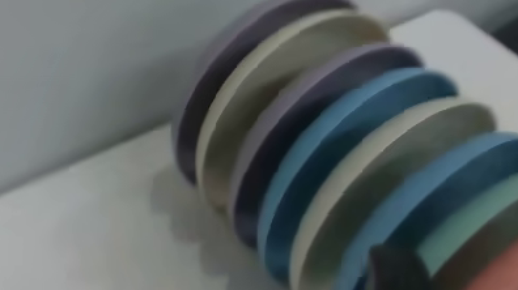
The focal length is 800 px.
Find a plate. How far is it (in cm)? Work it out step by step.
Pixel: (355, 67)
Edge pixels: (229, 211), (382, 43)
Size in pixels = √((382 − 229)² + (211 − 43)²) = 227 px
Real size ≈ 16.3 cm
Depth = focal length × real size / size in pixels = 800 × 16.3 / 227 = 57.4 cm
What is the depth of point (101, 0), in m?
0.58
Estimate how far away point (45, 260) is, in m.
0.62
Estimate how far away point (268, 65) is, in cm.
58.5
